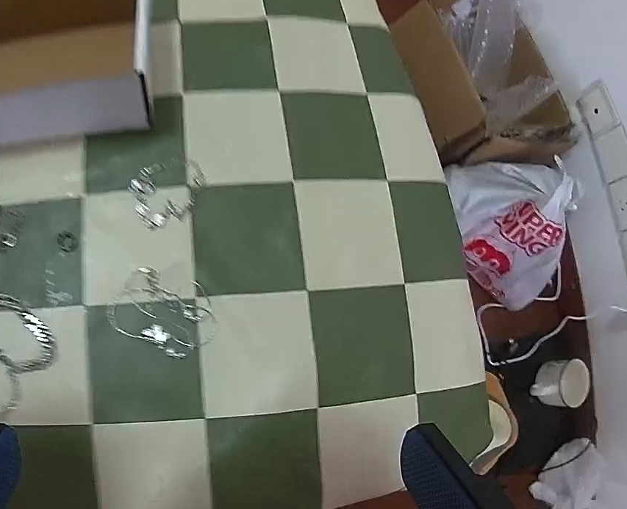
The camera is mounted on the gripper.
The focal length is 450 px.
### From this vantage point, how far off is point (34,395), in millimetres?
about 248mm

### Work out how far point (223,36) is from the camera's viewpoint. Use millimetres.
about 351mm

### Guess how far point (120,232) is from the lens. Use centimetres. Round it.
about 29cm

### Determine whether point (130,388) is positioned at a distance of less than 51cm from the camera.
yes

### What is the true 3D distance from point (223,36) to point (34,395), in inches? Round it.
about 13in

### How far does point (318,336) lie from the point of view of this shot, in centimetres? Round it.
about 31cm

